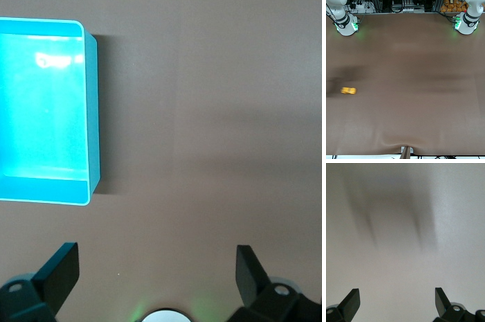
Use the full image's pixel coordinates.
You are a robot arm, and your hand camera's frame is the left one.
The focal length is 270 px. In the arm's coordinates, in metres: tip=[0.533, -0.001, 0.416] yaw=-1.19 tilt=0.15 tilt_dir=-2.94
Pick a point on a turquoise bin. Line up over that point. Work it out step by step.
Turquoise bin: at (93, 114)
Spot straight below the gripper: (174, 141)
Offset right in the picture ≈ -0.156 m
Offset up in the picture ≈ 0.065 m
Picture right, in the arm's axes = (cos(yaw), sin(yaw)) = (cos(-1.19), sin(-1.19)) = (0.372, -0.928)
Picture up, in the arm's axes = (-sin(yaw), cos(yaw)) = (0.928, 0.372)
Move = offset right · picture right + offset up · picture up = -0.156 · (0.372, -0.928) + 0.065 · (0.928, 0.372) = (0.002, 0.169) m
Goal = tip + move = (0.533, -0.001) + (0.002, 0.169) = (0.535, 0.168) m
Distance to move = √(0.002² + 0.169²) = 0.169 m
Lined up to begin with (within 0.02 m)? 0.169 ≥ 0.02, so no
